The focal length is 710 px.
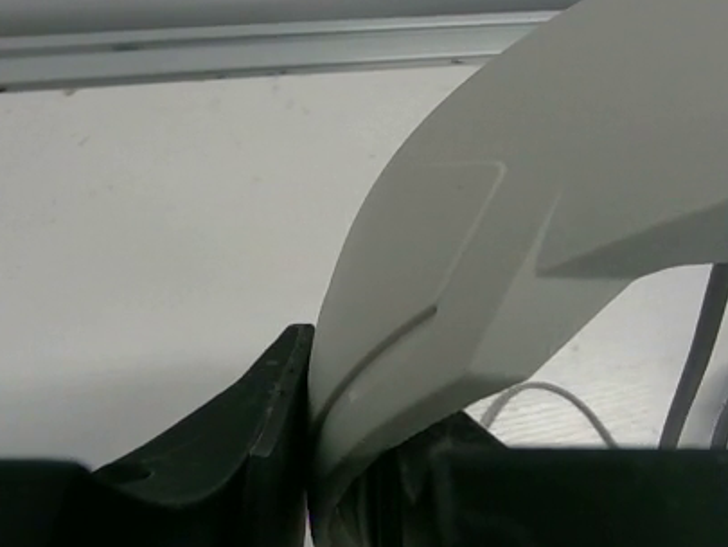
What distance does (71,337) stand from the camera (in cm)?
48.0

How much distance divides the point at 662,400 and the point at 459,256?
497 mm

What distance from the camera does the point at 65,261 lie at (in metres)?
0.492

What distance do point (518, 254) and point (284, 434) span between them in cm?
4.1

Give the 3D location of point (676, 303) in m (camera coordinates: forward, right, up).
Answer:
(0.541, 0.243, -0.023)

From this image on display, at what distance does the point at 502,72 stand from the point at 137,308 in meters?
0.441

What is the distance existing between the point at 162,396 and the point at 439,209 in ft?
1.402

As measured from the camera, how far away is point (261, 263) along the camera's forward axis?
509mm

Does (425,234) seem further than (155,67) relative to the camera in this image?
No

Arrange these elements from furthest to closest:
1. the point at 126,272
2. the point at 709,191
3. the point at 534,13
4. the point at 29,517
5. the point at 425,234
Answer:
the point at 534,13, the point at 126,272, the point at 425,234, the point at 709,191, the point at 29,517

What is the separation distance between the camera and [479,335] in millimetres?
76

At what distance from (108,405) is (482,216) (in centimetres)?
44.3

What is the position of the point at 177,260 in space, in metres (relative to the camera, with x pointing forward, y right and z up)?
(0.502, -0.133, 0.010)

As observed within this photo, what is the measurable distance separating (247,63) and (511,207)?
520mm

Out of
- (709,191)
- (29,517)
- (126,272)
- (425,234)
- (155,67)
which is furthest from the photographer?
(155,67)

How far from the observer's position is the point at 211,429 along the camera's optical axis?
9.1cm

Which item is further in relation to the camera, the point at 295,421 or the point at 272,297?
the point at 272,297

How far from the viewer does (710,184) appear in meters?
0.065

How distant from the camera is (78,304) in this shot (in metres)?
0.486

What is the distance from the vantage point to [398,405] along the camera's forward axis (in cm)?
8.5

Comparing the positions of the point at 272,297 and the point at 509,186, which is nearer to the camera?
the point at 509,186

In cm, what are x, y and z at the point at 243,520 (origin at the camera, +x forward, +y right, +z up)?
(6.6, -1.1, -2.3)

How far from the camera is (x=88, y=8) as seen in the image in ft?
1.814
